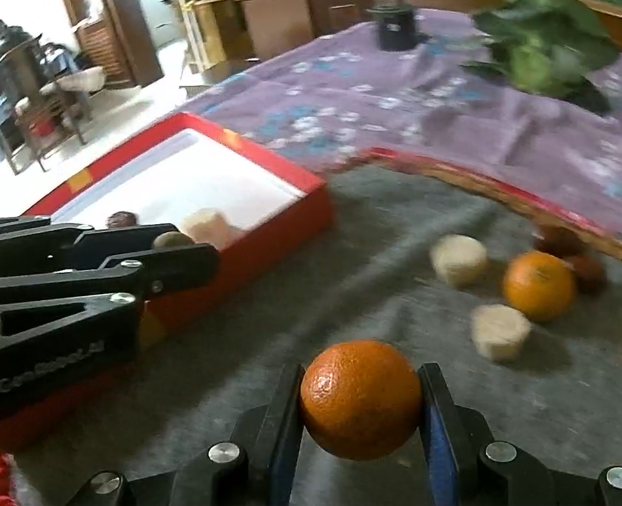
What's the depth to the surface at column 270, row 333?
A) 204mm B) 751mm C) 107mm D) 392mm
A)
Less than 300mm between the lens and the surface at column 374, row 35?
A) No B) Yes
A)
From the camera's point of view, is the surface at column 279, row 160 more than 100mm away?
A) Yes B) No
A)
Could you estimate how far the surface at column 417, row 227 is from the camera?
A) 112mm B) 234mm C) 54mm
B)
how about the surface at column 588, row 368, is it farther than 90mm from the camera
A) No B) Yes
B)
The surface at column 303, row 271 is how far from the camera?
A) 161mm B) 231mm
B)
